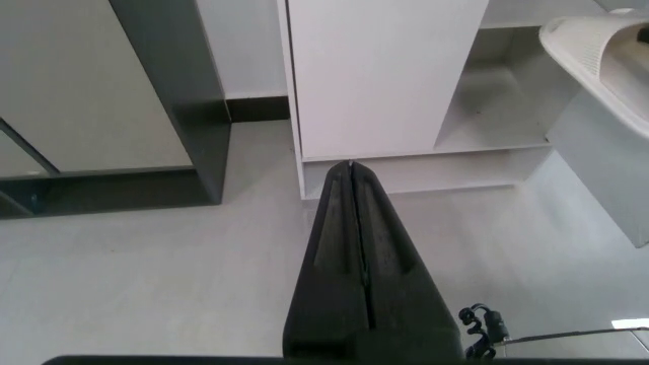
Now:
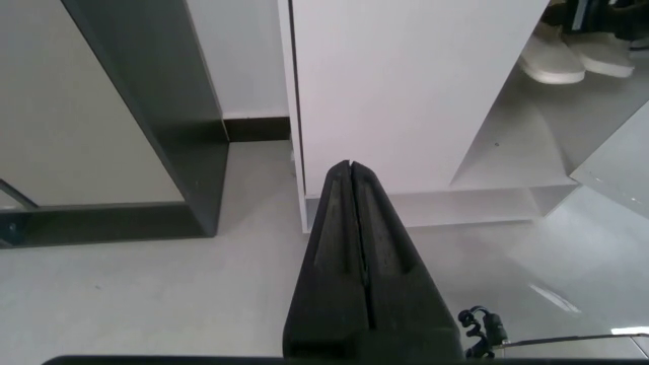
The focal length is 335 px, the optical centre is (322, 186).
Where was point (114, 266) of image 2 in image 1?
[127, 232]
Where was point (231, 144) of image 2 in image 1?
[233, 124]
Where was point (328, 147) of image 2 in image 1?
[321, 107]
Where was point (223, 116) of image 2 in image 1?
[226, 96]
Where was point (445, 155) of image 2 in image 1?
[427, 115]
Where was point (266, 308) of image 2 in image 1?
[268, 266]
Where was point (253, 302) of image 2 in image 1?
[256, 261]
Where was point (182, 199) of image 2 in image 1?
[190, 163]
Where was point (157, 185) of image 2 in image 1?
[168, 148]
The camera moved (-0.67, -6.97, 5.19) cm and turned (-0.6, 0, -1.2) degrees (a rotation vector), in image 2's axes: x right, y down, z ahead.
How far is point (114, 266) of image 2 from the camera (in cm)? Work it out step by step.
Match in image 1: (127, 232)
Lens distortion: small
With the camera's turn undone = (127, 232) rotated by (0.6, 0, 1.2) degrees = (126, 224)
Parallax in y = 224 - 266 = -42 px
Pixels from centre = 224 - 186 = 38 px
Depth = (focal length * move down - pixels from centre * move ahead) / parallax = (335 * (-6.97) - 38 * 5.19) / (-42) = (-2334.95 - 197.22) / (-42) = -2532.17 / (-42) = 60.3 cm
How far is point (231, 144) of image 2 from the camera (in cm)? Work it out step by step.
Match in image 1: (233, 124)
Lens distortion: small
With the camera's turn undone = (233, 124) rotated by (0.6, 0, 1.2) degrees = (234, 119)
Parallax in y = 119 - 144 = -25 px
Pixels from centre = 119 - 186 = -67 px
Depth = (focal length * move down - pixels from centre * move ahead) / parallax = (335 * (-6.97) - (-67) * 5.19) / (-25) = (-2334.95 - (-347.73)) / (-25) = -1987.22 / (-25) = 79.5 cm
